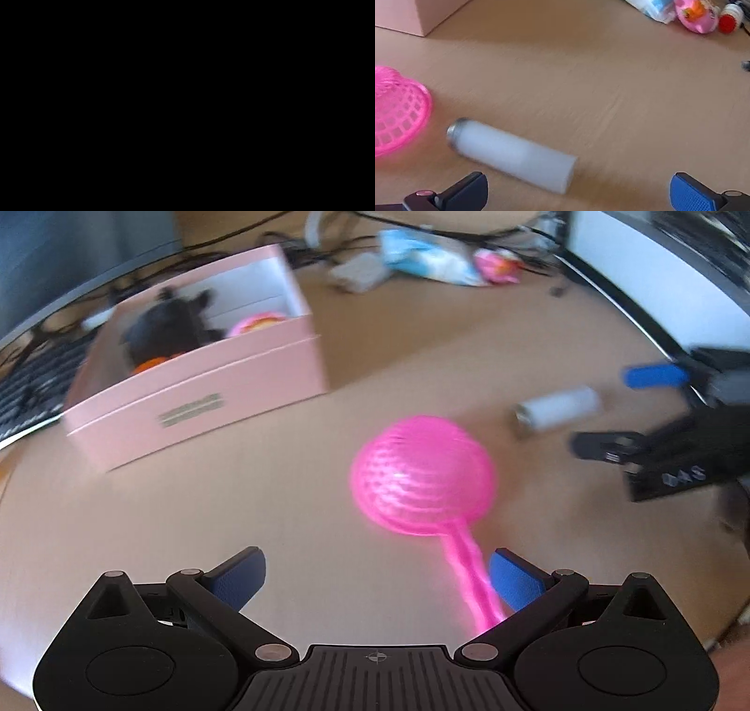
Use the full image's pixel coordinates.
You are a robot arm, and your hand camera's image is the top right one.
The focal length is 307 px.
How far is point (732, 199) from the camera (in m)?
0.09
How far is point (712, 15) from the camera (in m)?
0.29
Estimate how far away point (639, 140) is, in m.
0.20
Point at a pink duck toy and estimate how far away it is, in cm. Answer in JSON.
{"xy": [695, 13], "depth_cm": 28.4}
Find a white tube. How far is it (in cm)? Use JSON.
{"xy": [512, 155], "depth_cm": 16.4}
